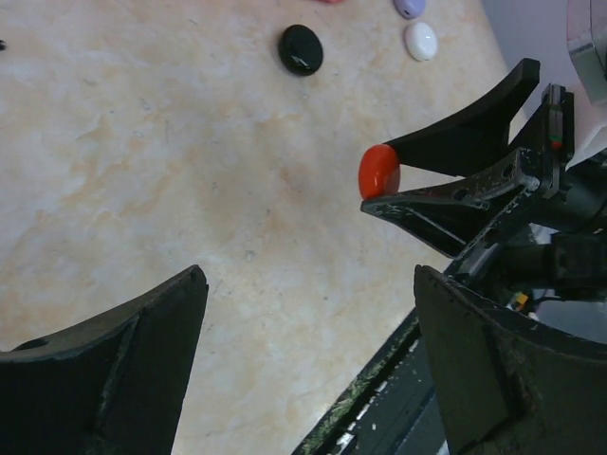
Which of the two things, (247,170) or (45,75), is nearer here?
(45,75)

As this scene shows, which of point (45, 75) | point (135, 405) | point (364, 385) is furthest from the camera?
point (364, 385)

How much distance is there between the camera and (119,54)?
27.7 centimetres

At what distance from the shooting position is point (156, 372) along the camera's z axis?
0.329ft

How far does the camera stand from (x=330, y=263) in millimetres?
367

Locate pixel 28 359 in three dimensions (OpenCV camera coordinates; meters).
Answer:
(-0.044, 0.021, 0.058)

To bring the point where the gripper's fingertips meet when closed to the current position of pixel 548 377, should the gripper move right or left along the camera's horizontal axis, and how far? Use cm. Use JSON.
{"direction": "right", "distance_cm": 4.1}

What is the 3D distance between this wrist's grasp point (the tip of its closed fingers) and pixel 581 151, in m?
0.16

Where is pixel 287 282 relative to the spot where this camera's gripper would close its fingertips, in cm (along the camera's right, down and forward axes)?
(-2.0, 3.1, 18.8)

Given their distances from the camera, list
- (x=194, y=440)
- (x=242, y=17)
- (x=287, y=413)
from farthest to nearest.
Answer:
(x=242, y=17) > (x=287, y=413) > (x=194, y=440)

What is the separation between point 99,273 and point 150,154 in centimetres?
9.5

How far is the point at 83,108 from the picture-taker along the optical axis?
260 mm

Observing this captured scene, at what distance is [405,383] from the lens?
15.91 inches

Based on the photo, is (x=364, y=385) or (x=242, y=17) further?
(x=364, y=385)

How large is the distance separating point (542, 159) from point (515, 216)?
0.04 m

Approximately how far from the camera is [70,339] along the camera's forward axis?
77mm

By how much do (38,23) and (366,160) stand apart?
0.25 metres

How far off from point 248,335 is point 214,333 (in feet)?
0.10

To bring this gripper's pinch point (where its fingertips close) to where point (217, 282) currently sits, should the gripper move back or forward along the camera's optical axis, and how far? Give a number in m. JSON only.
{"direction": "forward", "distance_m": 0.151}

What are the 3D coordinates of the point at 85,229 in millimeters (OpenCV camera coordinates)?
(-152, 1, 252)

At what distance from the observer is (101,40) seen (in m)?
0.27

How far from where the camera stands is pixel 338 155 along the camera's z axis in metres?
0.39

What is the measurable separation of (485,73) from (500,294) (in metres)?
0.35

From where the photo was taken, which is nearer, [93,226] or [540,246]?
[93,226]

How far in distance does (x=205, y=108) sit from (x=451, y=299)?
0.887ft

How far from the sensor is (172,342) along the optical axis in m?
0.11

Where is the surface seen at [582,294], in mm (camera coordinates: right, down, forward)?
(323, 78, 431)
